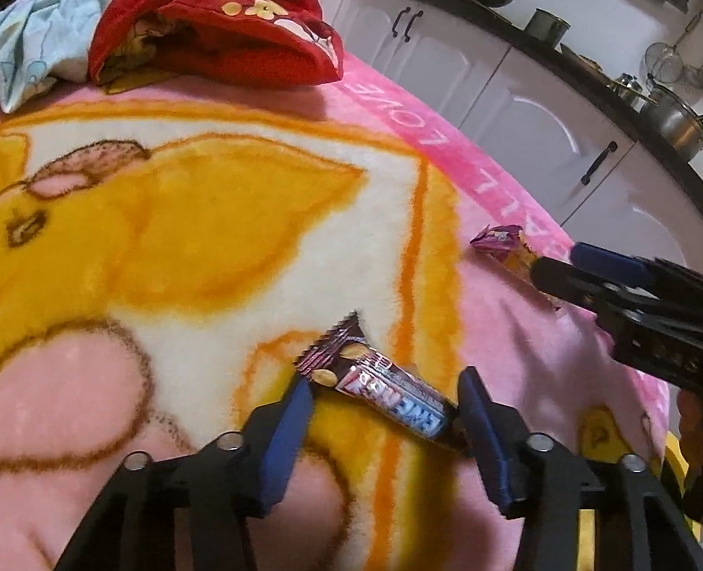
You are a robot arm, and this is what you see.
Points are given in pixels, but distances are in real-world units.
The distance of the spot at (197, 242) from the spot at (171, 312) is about 0.037 m.
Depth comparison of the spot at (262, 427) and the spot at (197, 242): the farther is the spot at (197, 242).
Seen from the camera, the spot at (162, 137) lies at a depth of 0.172 m.
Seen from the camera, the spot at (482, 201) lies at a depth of 0.247 m.
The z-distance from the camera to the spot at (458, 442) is 0.109 m.
